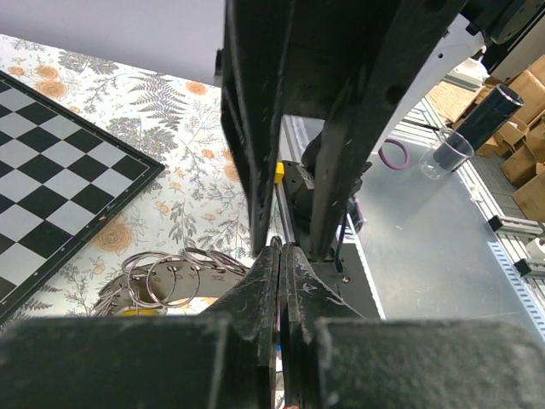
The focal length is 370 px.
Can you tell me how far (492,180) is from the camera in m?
2.845

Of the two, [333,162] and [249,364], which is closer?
[249,364]

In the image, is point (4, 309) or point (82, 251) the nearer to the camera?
point (4, 309)

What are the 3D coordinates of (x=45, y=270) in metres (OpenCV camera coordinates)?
(-0.230, 0.067, 0.379)

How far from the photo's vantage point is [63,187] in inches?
17.49

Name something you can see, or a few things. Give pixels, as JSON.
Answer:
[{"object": "keyring", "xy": [107, 298]}]

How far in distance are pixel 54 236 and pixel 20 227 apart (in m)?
0.033

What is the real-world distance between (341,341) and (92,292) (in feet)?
1.405

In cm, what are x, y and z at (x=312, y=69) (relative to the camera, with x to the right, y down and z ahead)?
(1.8, -5.9, 15.8)

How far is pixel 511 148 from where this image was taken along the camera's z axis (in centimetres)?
313.3

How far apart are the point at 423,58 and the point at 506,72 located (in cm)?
435.7

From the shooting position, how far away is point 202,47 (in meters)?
0.695

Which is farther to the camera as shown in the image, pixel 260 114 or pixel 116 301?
pixel 116 301

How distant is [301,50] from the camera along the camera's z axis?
0.491 feet

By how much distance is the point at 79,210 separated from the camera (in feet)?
1.424

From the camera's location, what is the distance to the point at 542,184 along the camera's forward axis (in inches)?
100.42

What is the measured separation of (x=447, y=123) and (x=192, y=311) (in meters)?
1.078

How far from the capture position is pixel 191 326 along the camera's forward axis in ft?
0.109
